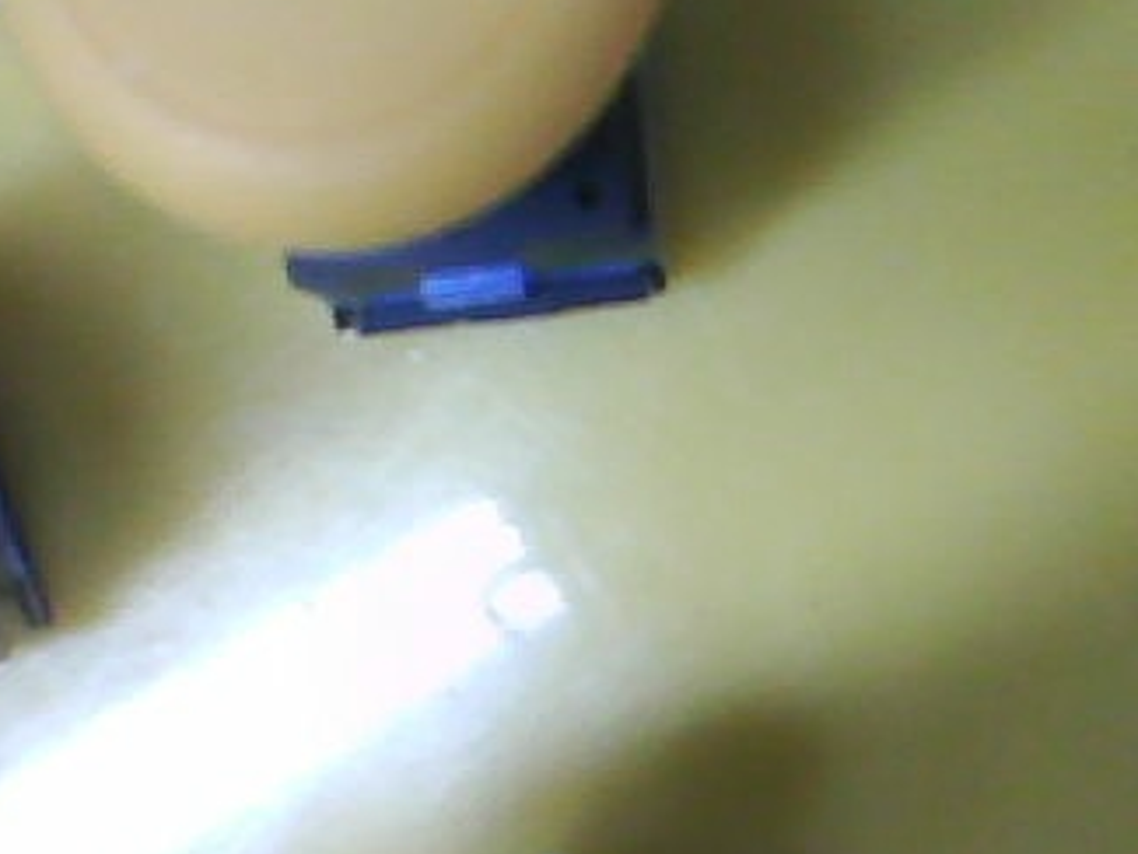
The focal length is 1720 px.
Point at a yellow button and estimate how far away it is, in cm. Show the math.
Pixel: (302, 57)
Edges: (33, 61), (632, 61)
Size in the image = 632 - 33 = 599 px
Real size ≈ 3.4 cm
Distance from the camera = focal length × real size / size in the image = 1720 × 3.4 / 599 = 9.8 cm
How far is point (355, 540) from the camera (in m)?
0.174
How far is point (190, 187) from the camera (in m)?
0.097
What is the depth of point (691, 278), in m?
0.167
